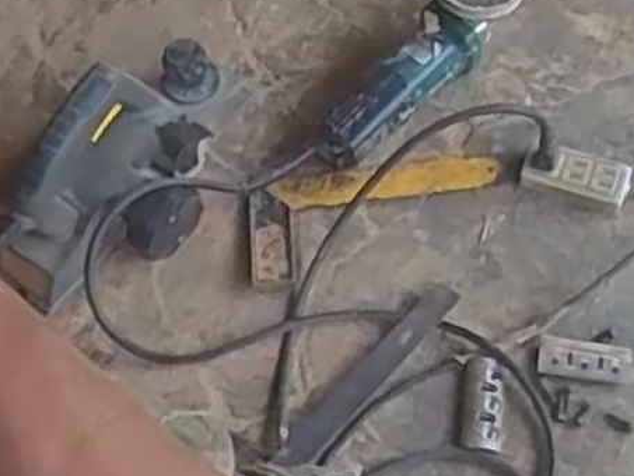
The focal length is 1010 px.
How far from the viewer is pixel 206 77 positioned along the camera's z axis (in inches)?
39.07

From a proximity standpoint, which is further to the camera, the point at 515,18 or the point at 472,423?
the point at 515,18

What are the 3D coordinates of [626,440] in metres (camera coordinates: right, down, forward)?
(0.261, 0.171, 0.845)

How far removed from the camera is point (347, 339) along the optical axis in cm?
91.6

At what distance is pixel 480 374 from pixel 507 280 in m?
0.103

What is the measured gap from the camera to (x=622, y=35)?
1.066 metres

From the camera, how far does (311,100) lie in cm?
103.3

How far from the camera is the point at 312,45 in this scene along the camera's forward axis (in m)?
1.072

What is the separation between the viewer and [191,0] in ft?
3.746

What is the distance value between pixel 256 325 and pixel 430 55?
1.033 feet

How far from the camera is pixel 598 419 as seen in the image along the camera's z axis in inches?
33.63

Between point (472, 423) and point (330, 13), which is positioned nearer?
point (472, 423)

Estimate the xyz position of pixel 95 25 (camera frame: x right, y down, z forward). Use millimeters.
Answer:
(-249, -239, 1139)

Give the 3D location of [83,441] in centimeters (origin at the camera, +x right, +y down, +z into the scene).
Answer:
(-5.9, 5.1, 26.3)

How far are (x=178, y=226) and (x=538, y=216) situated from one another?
340 millimetres

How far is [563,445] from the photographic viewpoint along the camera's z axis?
84.8cm

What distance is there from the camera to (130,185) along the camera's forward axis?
928 mm

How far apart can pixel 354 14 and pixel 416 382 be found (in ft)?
1.369

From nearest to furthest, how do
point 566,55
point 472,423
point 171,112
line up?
point 472,423
point 171,112
point 566,55

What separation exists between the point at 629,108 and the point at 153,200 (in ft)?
1.604

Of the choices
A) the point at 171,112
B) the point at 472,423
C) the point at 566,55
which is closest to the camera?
the point at 472,423

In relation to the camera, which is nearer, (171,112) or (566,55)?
(171,112)

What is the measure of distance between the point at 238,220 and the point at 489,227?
0.243 meters
